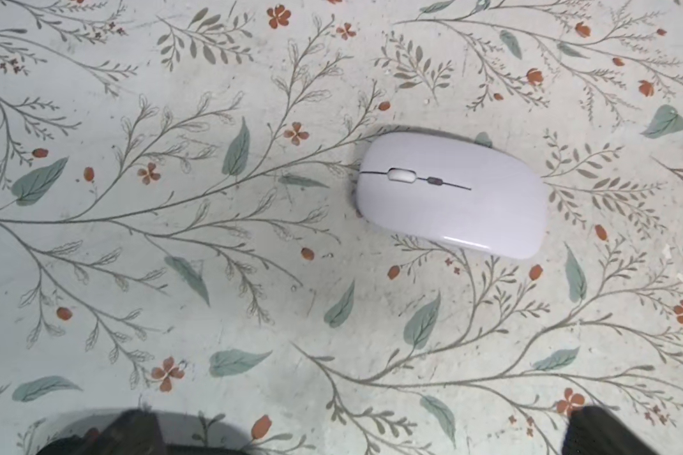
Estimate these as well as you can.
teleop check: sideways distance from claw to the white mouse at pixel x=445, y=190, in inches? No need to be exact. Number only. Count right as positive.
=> +2
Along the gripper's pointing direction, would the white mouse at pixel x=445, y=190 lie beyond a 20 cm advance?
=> no
